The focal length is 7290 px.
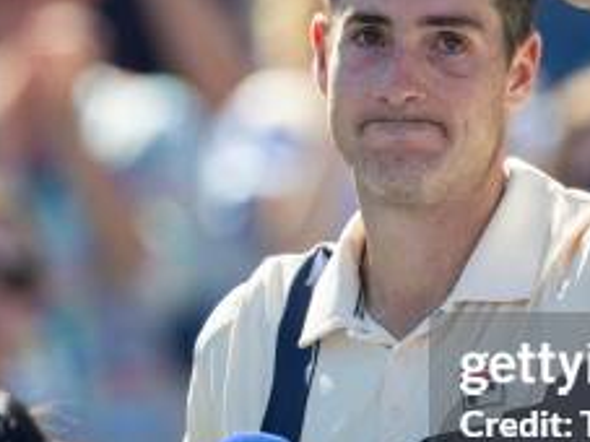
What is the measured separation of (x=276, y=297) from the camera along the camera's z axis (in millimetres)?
9797

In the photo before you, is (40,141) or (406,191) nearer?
(406,191)

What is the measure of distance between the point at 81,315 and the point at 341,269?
7195 millimetres

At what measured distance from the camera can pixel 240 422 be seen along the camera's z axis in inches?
376

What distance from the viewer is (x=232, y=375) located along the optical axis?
9.66 m

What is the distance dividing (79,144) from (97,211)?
0.20 meters

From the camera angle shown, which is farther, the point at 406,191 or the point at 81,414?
the point at 81,414

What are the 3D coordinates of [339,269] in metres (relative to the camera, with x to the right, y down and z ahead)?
(0.06, 0.06, 9.71)

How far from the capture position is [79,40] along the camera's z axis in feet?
56.7

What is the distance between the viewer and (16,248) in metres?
15.3

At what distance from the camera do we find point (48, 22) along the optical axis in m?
17.4

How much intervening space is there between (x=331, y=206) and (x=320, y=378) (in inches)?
281

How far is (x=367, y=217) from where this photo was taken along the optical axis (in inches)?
382

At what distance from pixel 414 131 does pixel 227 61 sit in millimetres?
9221

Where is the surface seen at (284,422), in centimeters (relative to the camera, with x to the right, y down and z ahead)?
(-1, 26, 948)

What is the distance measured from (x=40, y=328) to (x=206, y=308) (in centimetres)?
117

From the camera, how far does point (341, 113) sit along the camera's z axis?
9.50m

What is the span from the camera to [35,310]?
1554 centimetres

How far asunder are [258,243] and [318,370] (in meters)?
7.92

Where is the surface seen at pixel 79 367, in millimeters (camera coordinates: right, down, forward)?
(-496, 338, 16765)

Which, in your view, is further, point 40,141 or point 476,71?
point 40,141
